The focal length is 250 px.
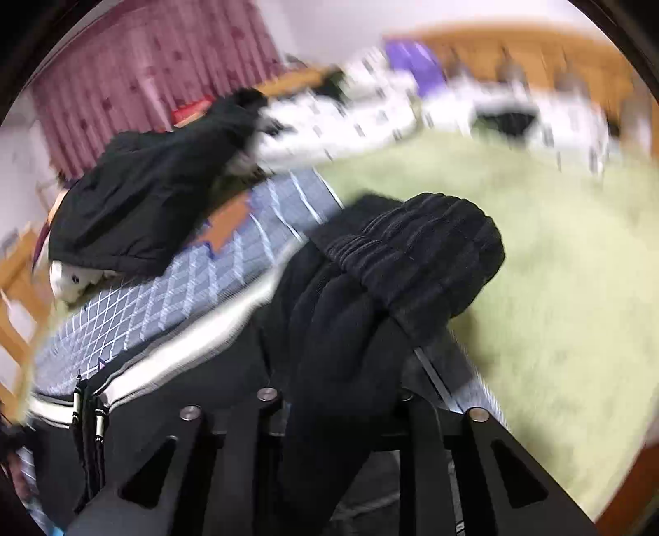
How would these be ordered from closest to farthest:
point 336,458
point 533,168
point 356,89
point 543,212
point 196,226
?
point 336,458 < point 543,212 < point 533,168 < point 196,226 < point 356,89

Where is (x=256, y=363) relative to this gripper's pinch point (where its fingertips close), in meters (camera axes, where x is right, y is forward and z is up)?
(-0.053, 0.030, -0.019)

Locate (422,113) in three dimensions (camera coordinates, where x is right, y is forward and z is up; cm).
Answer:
(26.2, 60.3, 50.1)

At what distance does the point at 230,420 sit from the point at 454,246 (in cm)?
10.1

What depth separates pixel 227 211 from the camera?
41.2 cm

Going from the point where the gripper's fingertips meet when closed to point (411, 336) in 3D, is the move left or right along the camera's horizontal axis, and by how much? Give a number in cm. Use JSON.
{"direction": "right", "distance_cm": 2.4}

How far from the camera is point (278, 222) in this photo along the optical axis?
1.086ft

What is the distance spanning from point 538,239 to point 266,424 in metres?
0.280

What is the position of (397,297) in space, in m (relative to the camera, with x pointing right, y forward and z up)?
(0.021, 0.084, -0.005)

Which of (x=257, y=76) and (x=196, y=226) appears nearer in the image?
(x=196, y=226)

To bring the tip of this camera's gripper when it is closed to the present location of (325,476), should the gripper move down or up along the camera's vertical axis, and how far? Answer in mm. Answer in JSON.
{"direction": "down", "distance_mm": 29}

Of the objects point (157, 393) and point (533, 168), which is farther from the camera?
point (533, 168)

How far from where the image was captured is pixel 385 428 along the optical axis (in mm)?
72

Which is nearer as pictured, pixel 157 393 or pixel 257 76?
pixel 157 393

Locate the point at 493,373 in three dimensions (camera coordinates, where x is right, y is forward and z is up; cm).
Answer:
(10.3, 13.3, -6.0)

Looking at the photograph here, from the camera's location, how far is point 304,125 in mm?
596

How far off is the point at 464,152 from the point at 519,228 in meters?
0.267

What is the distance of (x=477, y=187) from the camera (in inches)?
11.54

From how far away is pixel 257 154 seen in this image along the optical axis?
510mm

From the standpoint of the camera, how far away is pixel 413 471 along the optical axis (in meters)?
0.049

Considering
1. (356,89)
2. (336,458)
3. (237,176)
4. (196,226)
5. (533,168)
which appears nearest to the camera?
(336,458)

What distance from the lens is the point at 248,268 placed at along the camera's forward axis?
297mm

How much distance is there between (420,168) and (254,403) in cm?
41.4

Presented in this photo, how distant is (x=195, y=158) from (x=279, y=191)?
0.601 ft

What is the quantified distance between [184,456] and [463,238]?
0.122 m

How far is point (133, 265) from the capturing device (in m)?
0.341

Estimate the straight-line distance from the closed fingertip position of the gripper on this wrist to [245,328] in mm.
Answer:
88
